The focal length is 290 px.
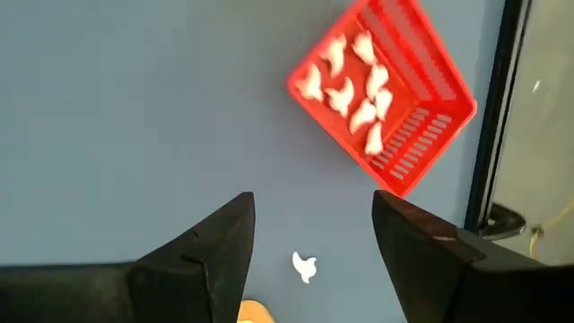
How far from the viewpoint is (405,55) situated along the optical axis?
0.835 feet

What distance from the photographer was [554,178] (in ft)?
5.020

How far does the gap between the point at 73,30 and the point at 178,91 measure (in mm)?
74

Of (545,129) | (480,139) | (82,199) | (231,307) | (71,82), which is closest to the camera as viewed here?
(231,307)

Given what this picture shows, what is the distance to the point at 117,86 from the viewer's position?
8.17 inches

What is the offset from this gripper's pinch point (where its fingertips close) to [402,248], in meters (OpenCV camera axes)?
(0.023, 0.007, -0.024)

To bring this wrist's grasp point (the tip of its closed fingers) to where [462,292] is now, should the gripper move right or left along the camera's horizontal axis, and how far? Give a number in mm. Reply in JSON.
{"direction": "right", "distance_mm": 27}

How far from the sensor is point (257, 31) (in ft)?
0.753

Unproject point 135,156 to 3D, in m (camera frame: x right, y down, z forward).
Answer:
(-0.116, -0.004, 0.225)

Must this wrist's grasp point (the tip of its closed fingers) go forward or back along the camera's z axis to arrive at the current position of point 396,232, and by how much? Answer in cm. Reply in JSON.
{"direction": "back", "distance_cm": 2.1}

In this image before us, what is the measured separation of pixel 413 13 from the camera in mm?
213

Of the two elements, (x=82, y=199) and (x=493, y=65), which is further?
(x=493, y=65)

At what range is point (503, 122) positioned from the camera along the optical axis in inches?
13.30

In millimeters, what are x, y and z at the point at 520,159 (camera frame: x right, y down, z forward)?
(1119, -10, 1388)

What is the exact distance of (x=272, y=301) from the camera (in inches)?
12.35

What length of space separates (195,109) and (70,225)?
0.131 metres

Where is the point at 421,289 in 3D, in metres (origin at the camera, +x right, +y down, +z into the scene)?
(0.036, 0.034, 0.076)

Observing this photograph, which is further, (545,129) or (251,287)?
(545,129)

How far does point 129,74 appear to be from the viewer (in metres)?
0.208

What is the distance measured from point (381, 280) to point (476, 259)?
13.33 inches

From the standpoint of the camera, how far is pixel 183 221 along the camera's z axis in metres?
0.254

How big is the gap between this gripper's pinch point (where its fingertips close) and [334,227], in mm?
215

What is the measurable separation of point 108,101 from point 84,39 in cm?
4.2

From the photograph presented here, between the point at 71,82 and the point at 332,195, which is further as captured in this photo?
the point at 332,195

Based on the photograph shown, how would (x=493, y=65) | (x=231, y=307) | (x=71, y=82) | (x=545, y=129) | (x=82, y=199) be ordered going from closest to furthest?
(x=231, y=307), (x=71, y=82), (x=82, y=199), (x=493, y=65), (x=545, y=129)

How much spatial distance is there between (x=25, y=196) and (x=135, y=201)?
0.234 ft

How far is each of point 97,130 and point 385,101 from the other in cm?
23.9
